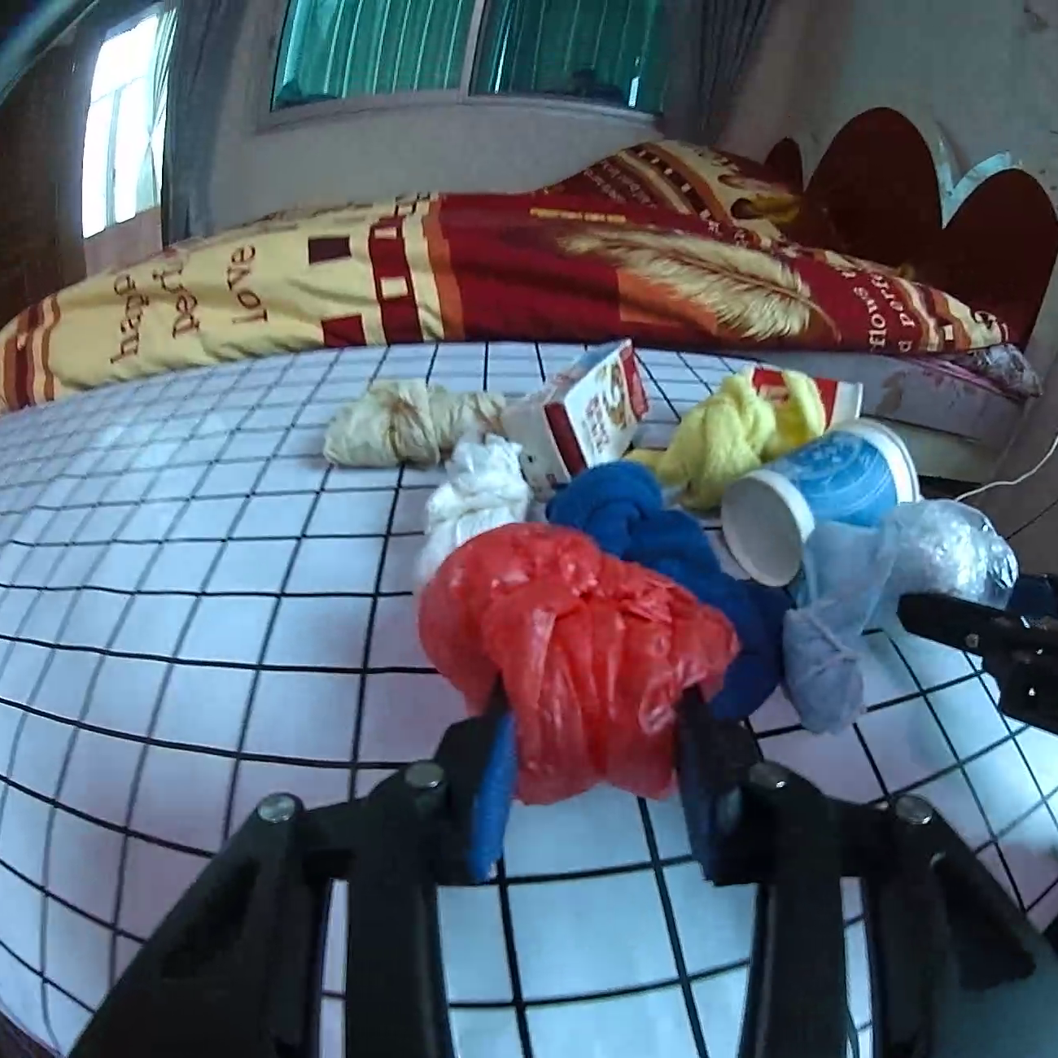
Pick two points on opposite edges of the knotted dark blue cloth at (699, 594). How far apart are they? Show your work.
True span ≈ 10.9 cm
Opposite edges: (591, 468), (777, 685)
Span in the image = √((777 − 591)² + (685 − 468)²) = 286 px
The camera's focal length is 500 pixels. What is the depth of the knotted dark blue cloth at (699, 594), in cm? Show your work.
Distance from the camera = focal length × true span ÷ span in the image = 500 × 10.9 ÷ 286 = 19.1 cm
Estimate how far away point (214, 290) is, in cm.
34.6
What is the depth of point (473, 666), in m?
0.121
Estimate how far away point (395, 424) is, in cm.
24.1
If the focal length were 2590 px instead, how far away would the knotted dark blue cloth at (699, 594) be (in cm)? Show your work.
Distance from the camera = focal length × true span ÷ span in the image = 2590 × 10.9 ÷ 286 = 98.7 cm
